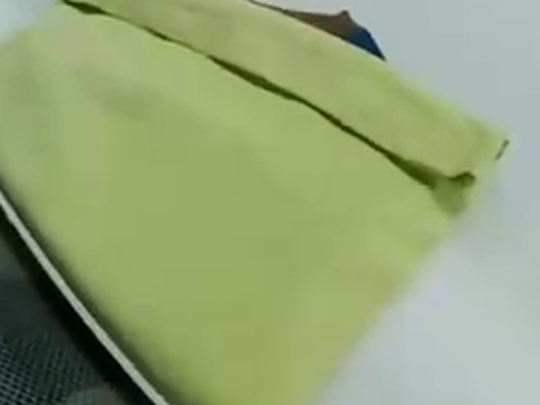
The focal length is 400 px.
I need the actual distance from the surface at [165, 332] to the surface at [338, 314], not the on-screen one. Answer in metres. Best guess: 0.060 m.
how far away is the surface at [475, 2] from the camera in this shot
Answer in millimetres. Maybe 258 mm.
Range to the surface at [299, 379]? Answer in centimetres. It's 11.8 cm away.
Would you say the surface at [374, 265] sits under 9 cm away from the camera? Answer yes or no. No
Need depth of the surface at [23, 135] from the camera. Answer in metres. 0.188 m, roughly.
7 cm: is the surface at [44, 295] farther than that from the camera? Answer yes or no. Yes
